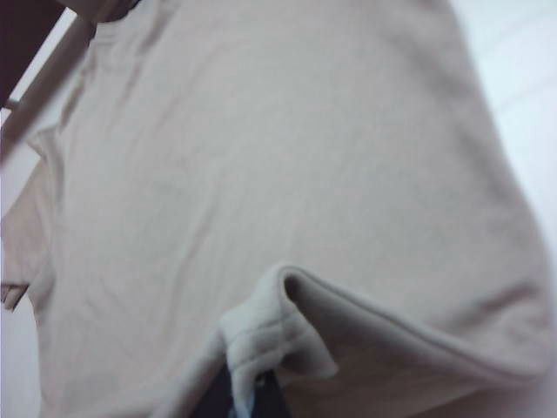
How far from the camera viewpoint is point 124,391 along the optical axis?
34.0cm

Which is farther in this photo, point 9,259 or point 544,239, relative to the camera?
point 9,259

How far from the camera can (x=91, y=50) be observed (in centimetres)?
52.7

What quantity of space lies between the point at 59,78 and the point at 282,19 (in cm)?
52.0

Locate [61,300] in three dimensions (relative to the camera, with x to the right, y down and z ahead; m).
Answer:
(-0.260, 0.108, 0.466)

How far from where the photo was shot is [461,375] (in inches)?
6.56

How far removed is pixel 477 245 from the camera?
0.583ft

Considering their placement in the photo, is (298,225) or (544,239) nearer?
(544,239)

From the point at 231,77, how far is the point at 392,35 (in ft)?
0.469

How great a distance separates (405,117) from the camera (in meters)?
0.210

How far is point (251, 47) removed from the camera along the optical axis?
0.314 metres

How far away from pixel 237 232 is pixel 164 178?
123 mm

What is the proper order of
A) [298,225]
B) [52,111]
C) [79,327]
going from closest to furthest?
1. [298,225]
2. [79,327]
3. [52,111]

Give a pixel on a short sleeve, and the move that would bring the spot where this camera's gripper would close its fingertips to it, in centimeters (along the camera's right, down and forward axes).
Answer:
(22, 235), offset (-40.5, 0.7, 53.5)

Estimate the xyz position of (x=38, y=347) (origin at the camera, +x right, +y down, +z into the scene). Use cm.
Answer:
(-30.6, 17.5, 49.6)

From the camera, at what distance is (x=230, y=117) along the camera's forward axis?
1.025ft

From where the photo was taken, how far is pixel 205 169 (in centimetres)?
32.2
